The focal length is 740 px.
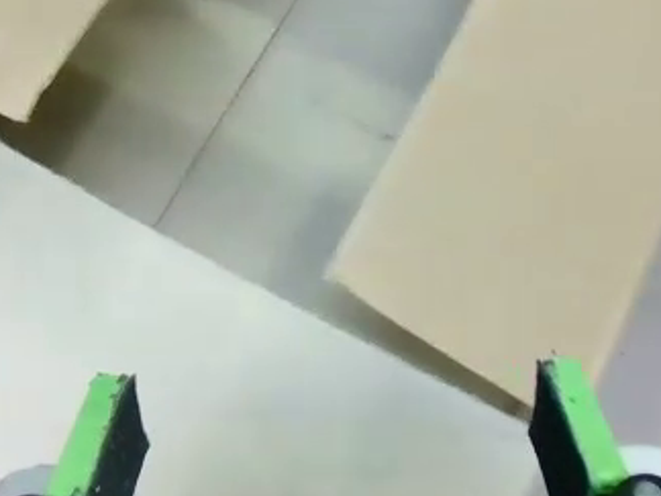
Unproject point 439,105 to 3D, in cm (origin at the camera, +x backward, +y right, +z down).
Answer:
(-26.5, 4.0, -5.2)

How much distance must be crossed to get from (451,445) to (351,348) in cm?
5.7

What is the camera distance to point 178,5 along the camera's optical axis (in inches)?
17.23

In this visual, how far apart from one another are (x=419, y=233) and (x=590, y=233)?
79 millimetres

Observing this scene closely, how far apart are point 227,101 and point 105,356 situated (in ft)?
0.62

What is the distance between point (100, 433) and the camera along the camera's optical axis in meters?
0.12

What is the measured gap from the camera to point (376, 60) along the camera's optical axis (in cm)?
43.1

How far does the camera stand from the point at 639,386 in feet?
1.28

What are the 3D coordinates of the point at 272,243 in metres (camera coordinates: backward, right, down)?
(-0.404, -0.032, -0.002)

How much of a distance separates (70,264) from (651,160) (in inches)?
10.01

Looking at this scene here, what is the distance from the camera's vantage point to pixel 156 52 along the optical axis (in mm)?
430

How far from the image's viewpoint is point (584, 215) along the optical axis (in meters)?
0.29

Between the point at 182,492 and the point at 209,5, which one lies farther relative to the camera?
the point at 209,5

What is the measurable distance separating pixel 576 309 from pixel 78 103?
0.31 metres

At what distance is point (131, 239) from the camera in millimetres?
300

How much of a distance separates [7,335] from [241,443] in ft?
0.36

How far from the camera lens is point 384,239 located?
255 millimetres

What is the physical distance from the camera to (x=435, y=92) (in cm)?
26.5

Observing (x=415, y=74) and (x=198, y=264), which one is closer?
(x=198, y=264)

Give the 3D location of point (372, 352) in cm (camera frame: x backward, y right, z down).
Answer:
(-29.1, 1.7, 4.1)

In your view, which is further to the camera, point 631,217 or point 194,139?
point 194,139
